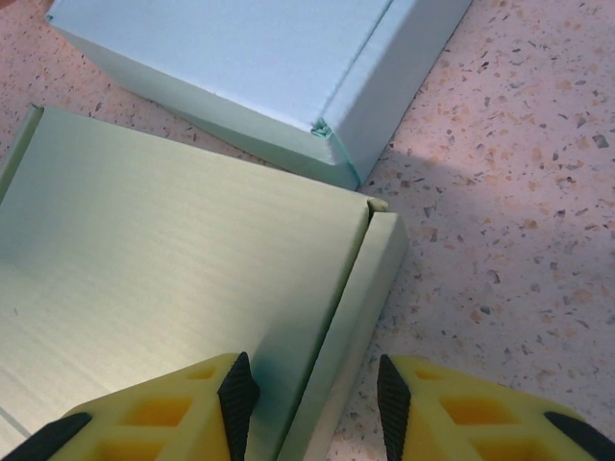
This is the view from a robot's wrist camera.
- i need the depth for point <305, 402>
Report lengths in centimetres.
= 8.7
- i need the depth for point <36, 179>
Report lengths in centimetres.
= 13.9
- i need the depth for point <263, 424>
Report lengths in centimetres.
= 8.9
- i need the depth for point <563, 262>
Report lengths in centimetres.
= 10.9
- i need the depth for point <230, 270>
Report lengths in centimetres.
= 10.2
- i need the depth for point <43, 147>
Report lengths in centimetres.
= 14.2
